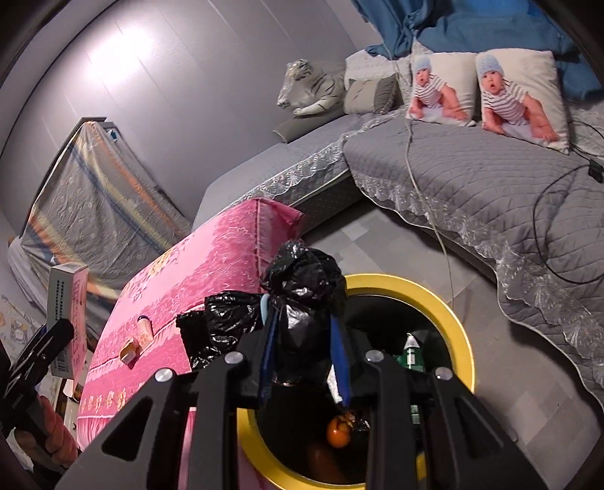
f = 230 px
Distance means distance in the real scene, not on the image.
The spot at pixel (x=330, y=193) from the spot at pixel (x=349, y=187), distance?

Approximately 11.9 cm

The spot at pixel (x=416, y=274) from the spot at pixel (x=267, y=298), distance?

Approximately 86.6 cm

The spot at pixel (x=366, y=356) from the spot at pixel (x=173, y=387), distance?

Approximately 7.0 cm

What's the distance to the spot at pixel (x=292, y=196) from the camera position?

Approximately 114.4 cm

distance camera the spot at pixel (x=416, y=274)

Approximately 84.9 cm

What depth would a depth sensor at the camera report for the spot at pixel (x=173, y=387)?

Approximately 6.0 cm

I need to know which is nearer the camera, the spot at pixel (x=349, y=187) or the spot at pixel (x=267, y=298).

The spot at pixel (x=267, y=298)

